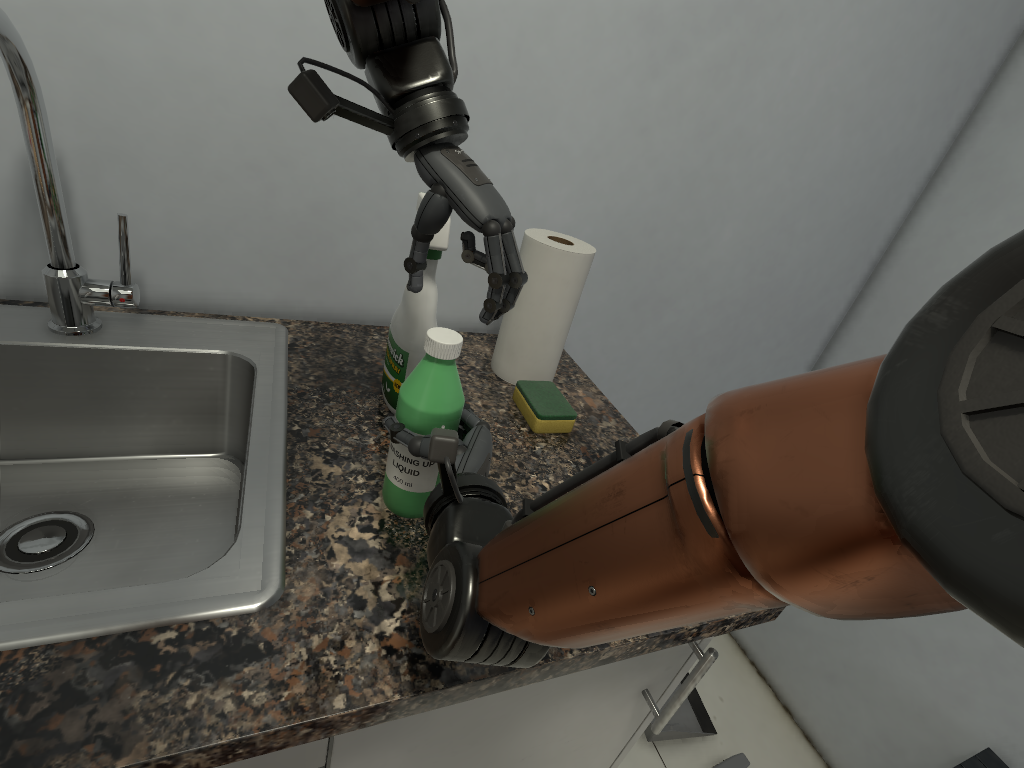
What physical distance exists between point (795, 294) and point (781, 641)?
1018mm

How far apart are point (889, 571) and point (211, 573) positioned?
0.453 m

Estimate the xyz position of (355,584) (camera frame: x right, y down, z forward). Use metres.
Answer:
(-0.136, 0.174, 0.428)

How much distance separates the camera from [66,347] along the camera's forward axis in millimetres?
607

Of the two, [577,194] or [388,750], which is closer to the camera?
[388,750]

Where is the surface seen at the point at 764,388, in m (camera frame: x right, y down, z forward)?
(0.085, 0.002, 0.166)

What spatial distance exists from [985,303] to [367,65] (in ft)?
1.283

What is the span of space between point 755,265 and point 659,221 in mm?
304

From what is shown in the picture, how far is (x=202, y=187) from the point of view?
669 mm

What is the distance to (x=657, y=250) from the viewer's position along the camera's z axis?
38.83 inches

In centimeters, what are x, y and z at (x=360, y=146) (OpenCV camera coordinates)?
(-21.7, -34.1, 70.8)

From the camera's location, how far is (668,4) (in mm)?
747

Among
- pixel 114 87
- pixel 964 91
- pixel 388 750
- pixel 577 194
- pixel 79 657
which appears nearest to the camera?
pixel 79 657

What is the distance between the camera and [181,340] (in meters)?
0.674

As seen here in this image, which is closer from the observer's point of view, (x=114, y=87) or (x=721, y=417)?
(x=721, y=417)

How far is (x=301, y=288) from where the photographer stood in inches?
30.95

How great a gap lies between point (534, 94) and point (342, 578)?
713 mm

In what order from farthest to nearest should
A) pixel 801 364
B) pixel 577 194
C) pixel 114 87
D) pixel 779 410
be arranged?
pixel 801 364, pixel 577 194, pixel 114 87, pixel 779 410

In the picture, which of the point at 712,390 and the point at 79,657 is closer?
the point at 79,657

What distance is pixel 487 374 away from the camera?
811 millimetres

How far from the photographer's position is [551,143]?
0.799 metres

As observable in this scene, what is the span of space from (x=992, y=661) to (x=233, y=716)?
4.670 feet

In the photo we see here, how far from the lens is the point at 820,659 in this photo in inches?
53.23
